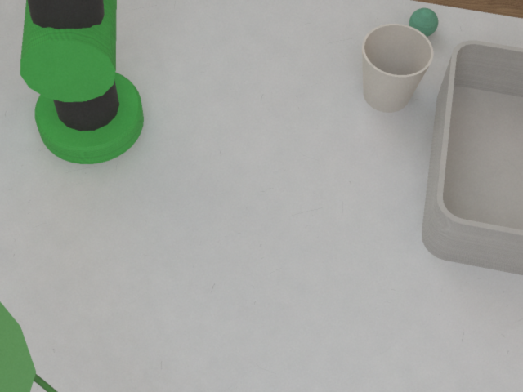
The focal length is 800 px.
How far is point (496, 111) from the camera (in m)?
1.048
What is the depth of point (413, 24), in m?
1.096
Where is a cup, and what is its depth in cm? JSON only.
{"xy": [396, 59], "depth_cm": 104.9}
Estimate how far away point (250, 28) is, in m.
1.118
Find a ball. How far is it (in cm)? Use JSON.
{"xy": [424, 21], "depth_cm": 108.6}
